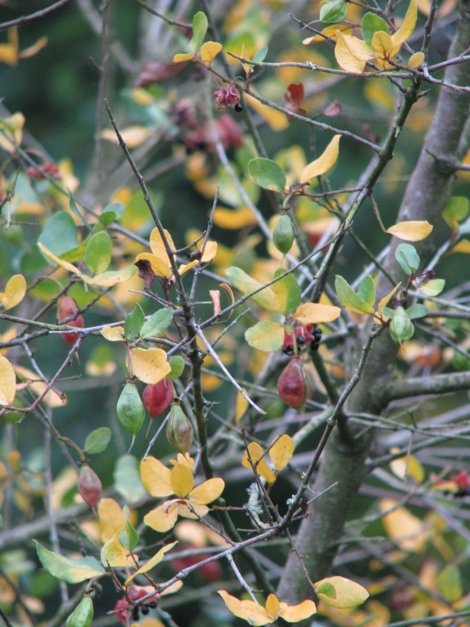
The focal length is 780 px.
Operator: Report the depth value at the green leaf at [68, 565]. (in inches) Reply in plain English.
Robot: The distance between the lens and the green leaf at [68, 565] is 11.5 in.
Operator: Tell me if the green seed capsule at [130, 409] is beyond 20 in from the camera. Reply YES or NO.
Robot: NO
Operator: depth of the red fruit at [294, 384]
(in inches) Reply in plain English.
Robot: From the viewpoint of this photo, the red fruit at [294, 384] is 12.4 in away.
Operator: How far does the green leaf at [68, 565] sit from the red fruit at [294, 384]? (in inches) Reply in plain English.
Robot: Going straight from the red fruit at [294, 384] to the green leaf at [68, 565] covers 4.4 in.
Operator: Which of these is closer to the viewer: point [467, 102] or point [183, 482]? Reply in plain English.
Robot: For point [467, 102] versus point [183, 482], closer to the camera is point [183, 482].
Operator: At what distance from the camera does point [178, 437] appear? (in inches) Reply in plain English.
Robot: In this image, the depth of point [178, 437] is roughly 11.4 in.
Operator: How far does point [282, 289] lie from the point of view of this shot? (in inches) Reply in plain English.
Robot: The range from the camera to point [282, 289] is 12.0 in.
